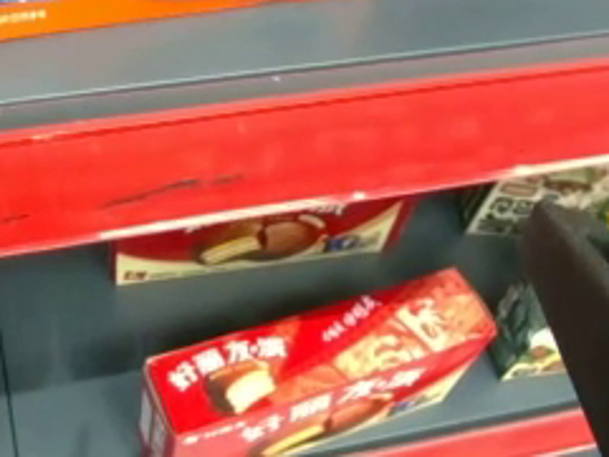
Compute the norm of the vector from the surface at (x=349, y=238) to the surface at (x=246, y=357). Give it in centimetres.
20.0 centimetres
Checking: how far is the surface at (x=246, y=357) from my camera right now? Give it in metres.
0.540 metres
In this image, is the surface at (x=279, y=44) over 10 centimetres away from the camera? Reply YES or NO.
YES
